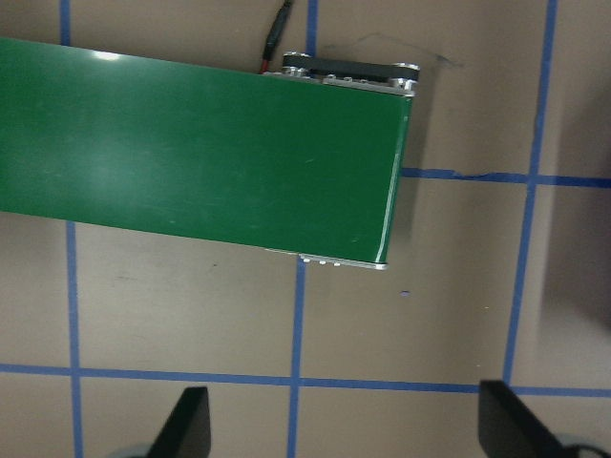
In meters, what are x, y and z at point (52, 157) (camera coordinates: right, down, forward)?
(-0.229, -0.060, 0.388)

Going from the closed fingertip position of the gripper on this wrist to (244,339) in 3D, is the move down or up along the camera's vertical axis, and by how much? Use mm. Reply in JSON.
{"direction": "down", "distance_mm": 65}

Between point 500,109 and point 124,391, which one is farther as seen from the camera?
point 124,391

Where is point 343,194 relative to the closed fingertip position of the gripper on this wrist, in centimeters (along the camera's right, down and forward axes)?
(1.8, -8.9, 23.5)

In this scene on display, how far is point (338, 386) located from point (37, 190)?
0.365 metres

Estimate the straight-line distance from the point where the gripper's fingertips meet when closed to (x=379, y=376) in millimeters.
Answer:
362

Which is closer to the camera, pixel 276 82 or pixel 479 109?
pixel 276 82

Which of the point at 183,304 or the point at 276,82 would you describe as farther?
the point at 183,304

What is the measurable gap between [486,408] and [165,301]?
404 mm

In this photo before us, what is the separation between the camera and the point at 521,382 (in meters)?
0.503

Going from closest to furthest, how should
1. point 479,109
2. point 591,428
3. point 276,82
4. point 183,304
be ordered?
1. point 276,82
2. point 479,109
3. point 183,304
4. point 591,428

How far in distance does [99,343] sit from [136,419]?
99 mm

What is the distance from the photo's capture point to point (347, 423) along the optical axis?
1.664 feet

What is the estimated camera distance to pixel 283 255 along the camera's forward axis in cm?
47.4

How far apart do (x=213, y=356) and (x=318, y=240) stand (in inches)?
7.79

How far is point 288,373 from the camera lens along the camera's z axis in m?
0.496

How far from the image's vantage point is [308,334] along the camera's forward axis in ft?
1.605

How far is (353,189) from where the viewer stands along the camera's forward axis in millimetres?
394

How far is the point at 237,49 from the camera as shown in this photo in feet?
1.438

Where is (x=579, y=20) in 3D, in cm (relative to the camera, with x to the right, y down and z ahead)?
(27.0, -20.7, 44.0)

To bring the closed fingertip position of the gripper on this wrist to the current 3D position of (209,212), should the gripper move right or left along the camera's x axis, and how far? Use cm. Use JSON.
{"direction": "left", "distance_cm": 10.2}

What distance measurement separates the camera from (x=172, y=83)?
0.379m

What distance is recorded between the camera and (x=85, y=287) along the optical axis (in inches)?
18.76

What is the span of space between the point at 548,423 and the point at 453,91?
0.395 metres

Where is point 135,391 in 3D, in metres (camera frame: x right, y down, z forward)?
(-0.199, 0.187, 0.497)

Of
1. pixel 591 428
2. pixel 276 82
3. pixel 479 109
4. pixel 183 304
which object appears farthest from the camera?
pixel 591 428

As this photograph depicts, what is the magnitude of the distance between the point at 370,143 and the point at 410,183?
9.6 centimetres
